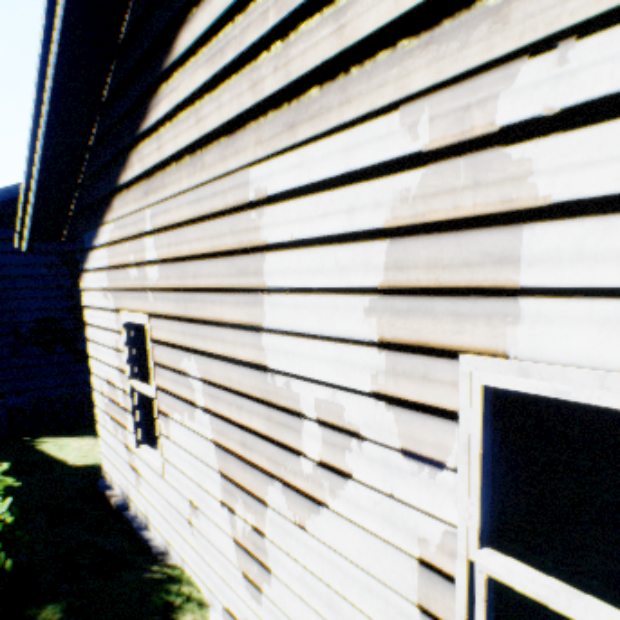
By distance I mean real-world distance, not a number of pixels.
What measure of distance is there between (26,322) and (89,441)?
290 centimetres

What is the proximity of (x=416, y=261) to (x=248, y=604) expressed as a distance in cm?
305

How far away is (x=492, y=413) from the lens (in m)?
2.15

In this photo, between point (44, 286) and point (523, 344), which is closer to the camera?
point (523, 344)

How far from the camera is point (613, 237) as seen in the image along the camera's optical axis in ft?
5.35

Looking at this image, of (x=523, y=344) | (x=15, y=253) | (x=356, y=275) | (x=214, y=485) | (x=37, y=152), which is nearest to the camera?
(x=523, y=344)

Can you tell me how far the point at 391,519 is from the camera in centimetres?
253

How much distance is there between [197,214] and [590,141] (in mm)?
3026

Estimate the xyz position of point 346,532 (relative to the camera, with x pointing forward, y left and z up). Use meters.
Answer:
(2.85, -0.19, -1.16)

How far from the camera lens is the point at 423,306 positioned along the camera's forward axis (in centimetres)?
230

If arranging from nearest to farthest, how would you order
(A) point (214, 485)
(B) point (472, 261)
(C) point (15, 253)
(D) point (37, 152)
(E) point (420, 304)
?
(B) point (472, 261) < (E) point (420, 304) < (A) point (214, 485) < (D) point (37, 152) < (C) point (15, 253)

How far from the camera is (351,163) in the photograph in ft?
8.75

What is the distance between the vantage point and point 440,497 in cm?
225

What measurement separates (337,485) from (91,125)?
17.0ft

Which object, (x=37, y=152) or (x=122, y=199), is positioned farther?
(x=37, y=152)

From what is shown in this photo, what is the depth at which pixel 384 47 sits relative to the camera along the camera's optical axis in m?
2.45

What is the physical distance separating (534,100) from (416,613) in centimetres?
206

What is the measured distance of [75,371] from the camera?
12697 mm

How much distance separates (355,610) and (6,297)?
446 inches

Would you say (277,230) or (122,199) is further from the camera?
(122,199)

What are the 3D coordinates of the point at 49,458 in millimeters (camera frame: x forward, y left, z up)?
(10318, 4713, -2737)

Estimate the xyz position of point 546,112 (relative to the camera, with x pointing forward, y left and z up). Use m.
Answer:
(1.81, -0.71, 0.57)

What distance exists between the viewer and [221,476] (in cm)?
429
